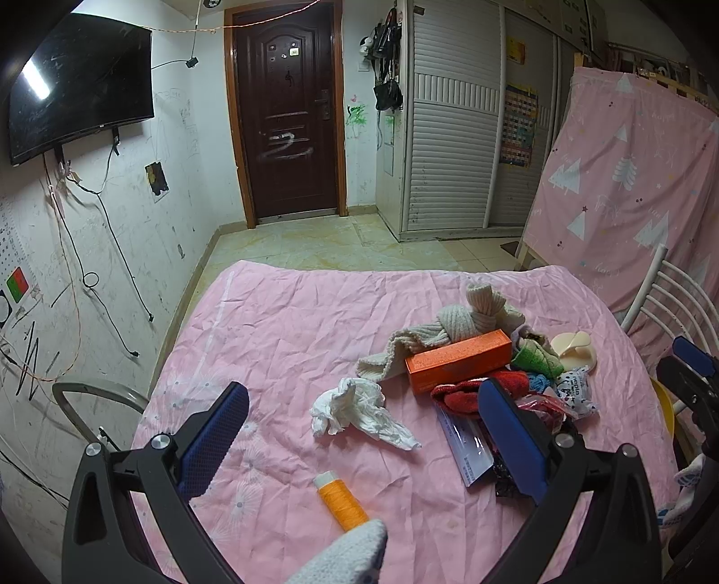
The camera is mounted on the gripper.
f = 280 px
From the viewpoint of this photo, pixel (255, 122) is 67.1 in away.
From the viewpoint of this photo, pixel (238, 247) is 77.7 in away.
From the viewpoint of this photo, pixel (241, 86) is 57.6 in away.
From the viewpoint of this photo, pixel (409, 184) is 66.3 in away.
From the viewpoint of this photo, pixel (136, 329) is 35.1 in away.
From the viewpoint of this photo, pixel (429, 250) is 74.8 in away.
